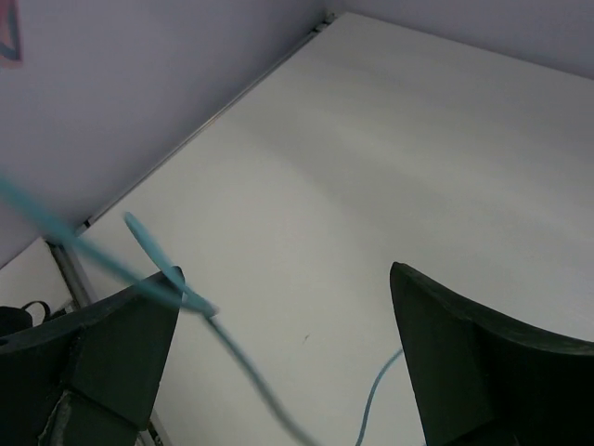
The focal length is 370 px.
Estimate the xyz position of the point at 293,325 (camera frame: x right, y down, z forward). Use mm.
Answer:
(-6, 115, 424)

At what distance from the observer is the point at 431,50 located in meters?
0.592

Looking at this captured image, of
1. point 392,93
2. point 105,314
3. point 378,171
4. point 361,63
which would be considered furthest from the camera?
point 361,63

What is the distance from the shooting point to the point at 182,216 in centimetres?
57.1

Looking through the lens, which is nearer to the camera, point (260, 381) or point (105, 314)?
point (105, 314)

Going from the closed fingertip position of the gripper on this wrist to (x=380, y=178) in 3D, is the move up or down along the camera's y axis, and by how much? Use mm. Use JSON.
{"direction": "up", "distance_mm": 82}

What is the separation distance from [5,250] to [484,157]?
0.771m

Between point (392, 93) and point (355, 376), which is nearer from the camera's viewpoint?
point (355, 376)

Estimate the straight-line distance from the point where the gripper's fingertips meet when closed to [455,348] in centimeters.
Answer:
7.5

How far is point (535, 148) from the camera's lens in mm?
445

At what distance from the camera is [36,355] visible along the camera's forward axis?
0.219ft

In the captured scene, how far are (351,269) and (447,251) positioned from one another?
111mm

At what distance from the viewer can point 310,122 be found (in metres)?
0.592

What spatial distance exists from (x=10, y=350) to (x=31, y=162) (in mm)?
655

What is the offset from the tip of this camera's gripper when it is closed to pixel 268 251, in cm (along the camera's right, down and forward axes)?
(-3.5, 1.5, 33.9)

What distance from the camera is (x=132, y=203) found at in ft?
2.047

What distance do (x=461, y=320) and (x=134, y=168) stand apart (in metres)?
0.719

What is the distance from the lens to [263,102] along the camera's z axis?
65.9 centimetres

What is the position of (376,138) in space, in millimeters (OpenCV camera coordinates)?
(112, -126, 532)

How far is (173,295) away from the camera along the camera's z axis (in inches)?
5.37

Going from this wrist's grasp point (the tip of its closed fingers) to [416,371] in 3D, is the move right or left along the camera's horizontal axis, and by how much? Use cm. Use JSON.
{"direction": "right", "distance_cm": 4.3}

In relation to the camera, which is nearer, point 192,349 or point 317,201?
point 192,349

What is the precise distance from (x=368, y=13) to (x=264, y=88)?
25.7 centimetres

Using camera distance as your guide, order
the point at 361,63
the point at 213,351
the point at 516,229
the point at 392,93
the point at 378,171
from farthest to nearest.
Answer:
the point at 361,63
the point at 392,93
the point at 378,171
the point at 213,351
the point at 516,229

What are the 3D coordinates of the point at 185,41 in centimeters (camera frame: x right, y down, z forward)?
(-19.9, -32.2, 63.7)

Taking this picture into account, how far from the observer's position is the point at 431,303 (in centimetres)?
10.4

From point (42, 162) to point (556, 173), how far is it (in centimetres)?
74.2
